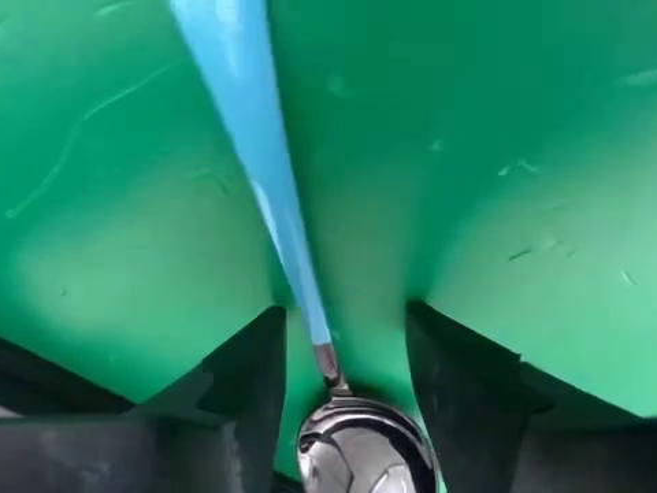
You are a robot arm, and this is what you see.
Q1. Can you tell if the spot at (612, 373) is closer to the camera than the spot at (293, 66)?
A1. No

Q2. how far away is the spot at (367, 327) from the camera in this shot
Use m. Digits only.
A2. 0.112

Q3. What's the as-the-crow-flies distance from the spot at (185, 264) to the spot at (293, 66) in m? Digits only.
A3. 0.049

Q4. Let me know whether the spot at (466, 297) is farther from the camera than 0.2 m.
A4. No

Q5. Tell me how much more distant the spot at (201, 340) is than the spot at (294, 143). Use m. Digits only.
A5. 0.027

